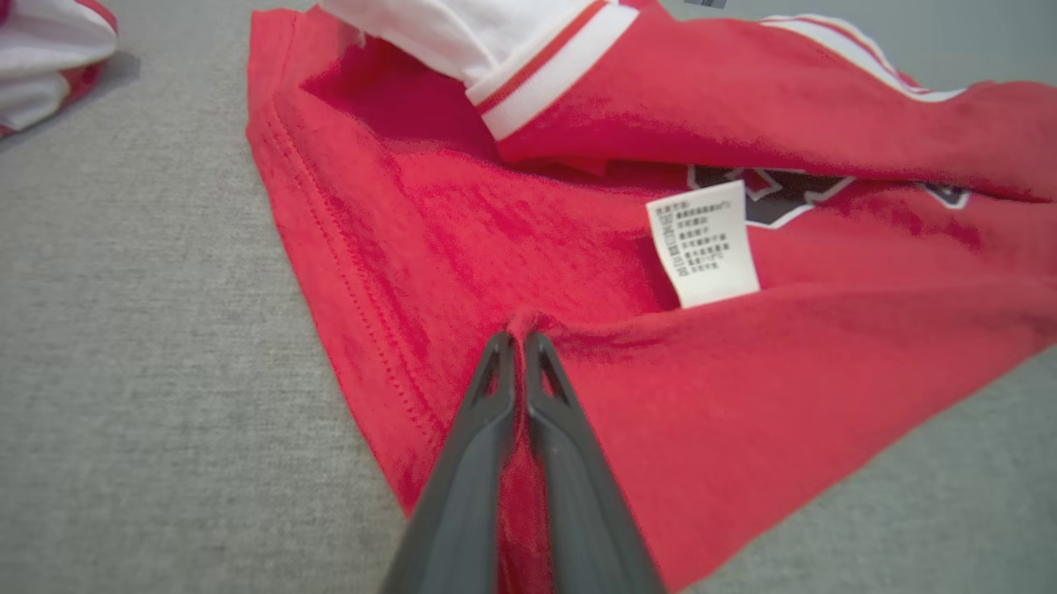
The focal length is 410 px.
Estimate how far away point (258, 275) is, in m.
0.115
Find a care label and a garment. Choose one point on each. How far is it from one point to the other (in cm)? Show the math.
Care label: pixel (699, 229), depth: about 11.3 cm
Garment: pixel (464, 233), depth: about 12.9 cm
Difference across the image: about 6.8 cm
Depth difference = 12.9 - 11.3 = 1.6 cm
Total distance = sqrt(difference across the image^2 + depth difference^2) = sqrt(6.8^2 + 1.6^2) = 7.0 cm
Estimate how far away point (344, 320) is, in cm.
10.9
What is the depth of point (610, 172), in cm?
14.8
